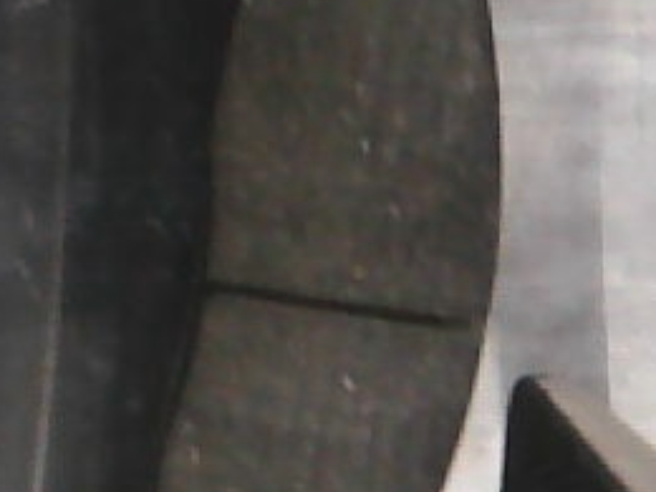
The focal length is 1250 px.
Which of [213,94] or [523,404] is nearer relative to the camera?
[523,404]

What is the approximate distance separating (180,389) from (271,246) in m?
0.02

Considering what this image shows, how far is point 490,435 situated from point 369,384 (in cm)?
2.1

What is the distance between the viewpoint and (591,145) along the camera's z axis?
154mm

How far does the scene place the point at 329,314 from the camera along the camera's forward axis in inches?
5.85

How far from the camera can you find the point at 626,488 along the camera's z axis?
0.10m

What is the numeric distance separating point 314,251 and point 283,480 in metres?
0.03

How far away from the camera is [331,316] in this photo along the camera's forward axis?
149mm

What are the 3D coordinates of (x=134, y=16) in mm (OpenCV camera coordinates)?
(-24, -29, 153)

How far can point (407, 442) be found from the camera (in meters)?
0.15

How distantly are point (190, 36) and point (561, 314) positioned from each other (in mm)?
58

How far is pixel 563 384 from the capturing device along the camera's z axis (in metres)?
0.12

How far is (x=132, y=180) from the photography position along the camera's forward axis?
15.8 centimetres

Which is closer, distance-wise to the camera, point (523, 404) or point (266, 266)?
point (523, 404)

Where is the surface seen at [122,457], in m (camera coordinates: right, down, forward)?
(-0.027, 0.028, 0.167)

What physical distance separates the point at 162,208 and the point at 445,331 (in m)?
0.04

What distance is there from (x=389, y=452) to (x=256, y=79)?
0.05 meters

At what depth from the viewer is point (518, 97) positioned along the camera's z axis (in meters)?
0.15

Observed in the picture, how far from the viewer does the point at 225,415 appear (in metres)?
0.15

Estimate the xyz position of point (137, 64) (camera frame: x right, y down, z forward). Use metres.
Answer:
(-0.024, -0.023, 0.154)

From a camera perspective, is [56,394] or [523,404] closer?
[523,404]
